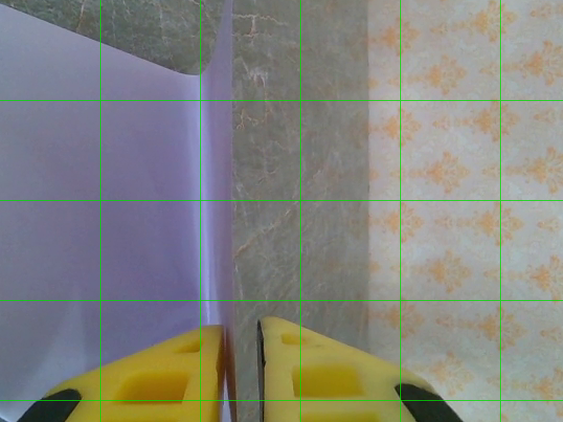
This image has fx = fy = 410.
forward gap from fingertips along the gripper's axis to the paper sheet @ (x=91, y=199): 0.04 m.
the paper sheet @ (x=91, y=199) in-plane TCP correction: Left by 0.05 m, then up by 0.02 m.
